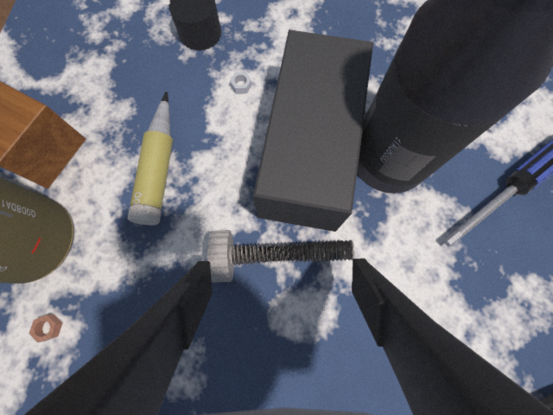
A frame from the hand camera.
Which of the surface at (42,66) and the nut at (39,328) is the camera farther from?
surface at (42,66)

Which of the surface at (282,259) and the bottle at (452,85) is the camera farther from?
surface at (282,259)

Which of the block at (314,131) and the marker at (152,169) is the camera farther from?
marker

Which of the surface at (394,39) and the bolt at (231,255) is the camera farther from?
surface at (394,39)

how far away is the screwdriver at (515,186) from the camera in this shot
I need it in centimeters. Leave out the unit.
19.8

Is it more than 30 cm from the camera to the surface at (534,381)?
no

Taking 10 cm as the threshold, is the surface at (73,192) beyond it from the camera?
yes

